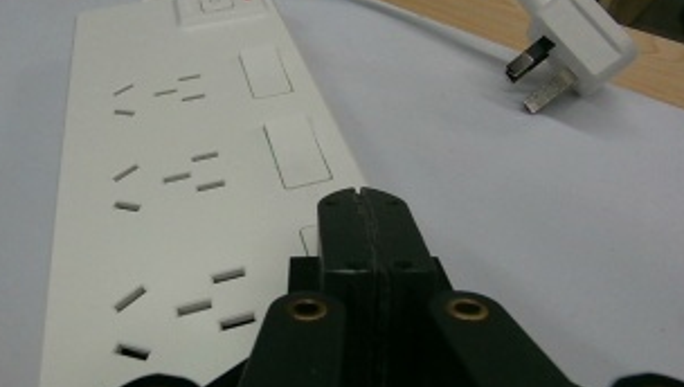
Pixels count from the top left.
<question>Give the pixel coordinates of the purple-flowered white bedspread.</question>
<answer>I'd need a view that shows the purple-flowered white bedspread, and this one doesn't.</answer>
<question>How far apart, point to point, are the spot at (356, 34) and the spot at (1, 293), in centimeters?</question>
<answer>My estimate is 18.2 centimeters.</answer>
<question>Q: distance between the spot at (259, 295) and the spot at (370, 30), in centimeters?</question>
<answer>Roughly 17.1 centimeters.</answer>
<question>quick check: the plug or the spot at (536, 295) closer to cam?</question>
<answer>The spot at (536, 295) is in front.</answer>
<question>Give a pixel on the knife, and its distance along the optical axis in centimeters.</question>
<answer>The camera can't see the knife from here.</answer>
